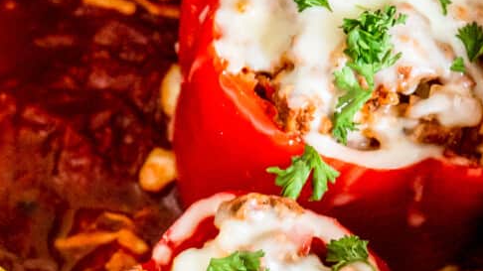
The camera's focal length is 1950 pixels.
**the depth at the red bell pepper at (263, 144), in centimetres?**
Estimated at 46.7 centimetres.

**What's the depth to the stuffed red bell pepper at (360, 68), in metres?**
0.457 metres or so.

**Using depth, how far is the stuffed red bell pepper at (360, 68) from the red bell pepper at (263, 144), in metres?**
Somewhere around 0.030 metres.

